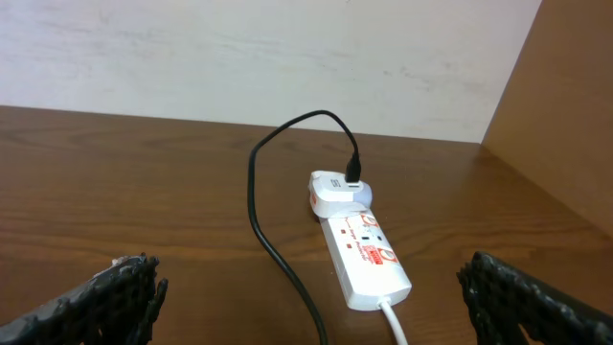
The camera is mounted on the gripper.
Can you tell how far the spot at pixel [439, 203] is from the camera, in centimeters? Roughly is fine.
approximately 46cm
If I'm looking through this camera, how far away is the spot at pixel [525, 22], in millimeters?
approximately 593mm
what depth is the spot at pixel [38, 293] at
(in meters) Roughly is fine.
approximately 0.25m
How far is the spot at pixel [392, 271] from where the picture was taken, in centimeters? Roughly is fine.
approximately 30cm
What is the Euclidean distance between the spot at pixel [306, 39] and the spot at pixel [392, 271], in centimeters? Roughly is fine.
approximately 42cm
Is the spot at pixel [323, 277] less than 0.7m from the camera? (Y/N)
Y
